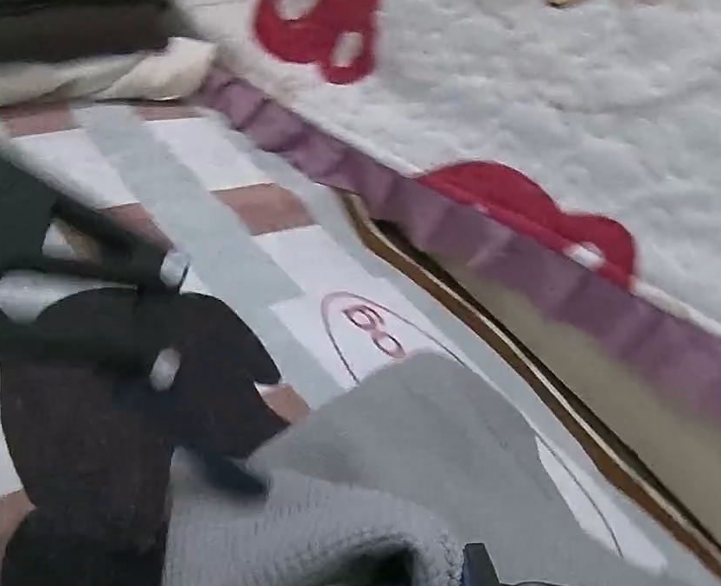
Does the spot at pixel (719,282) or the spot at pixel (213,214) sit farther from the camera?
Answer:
spot at pixel (213,214)
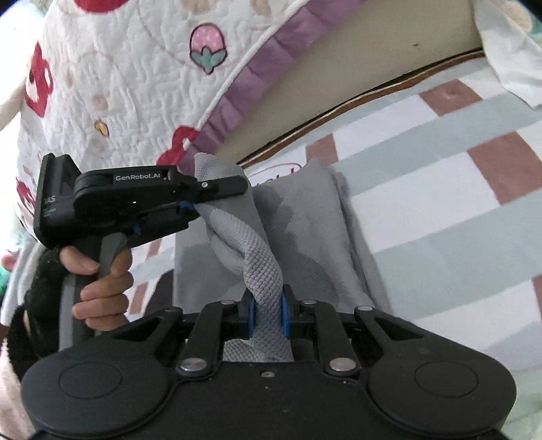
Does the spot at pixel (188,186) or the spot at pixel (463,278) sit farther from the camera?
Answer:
spot at pixel (188,186)
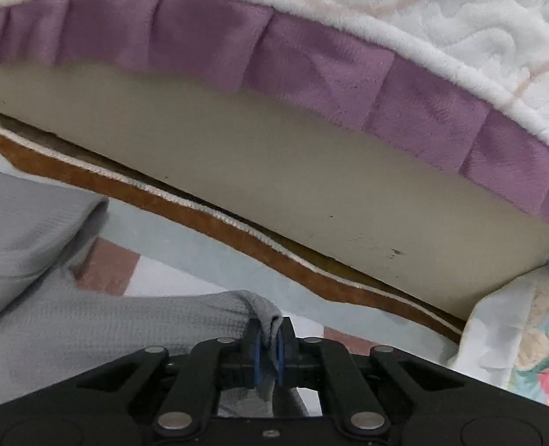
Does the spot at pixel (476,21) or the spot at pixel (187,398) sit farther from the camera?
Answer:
spot at pixel (476,21)
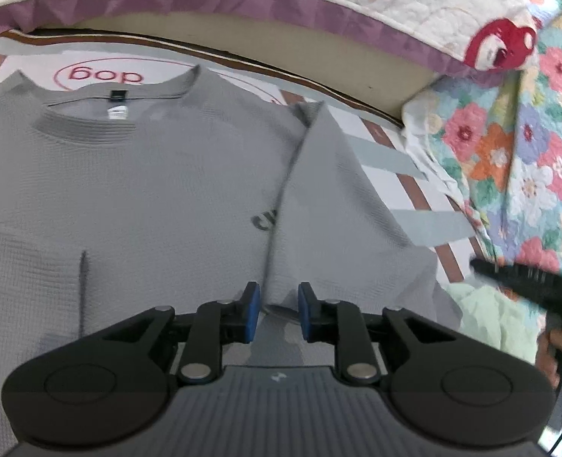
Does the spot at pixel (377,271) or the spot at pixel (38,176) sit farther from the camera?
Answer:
spot at pixel (377,271)
